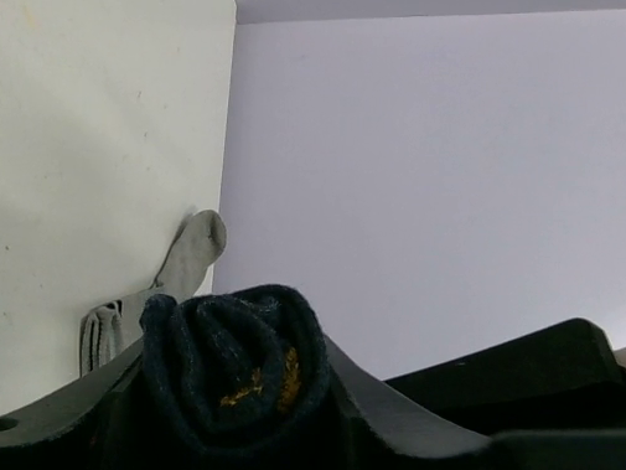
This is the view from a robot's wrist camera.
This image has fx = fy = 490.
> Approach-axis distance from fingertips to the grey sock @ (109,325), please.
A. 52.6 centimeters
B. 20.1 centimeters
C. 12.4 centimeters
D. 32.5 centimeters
C. 12.4 centimeters
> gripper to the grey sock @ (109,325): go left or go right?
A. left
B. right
A. left
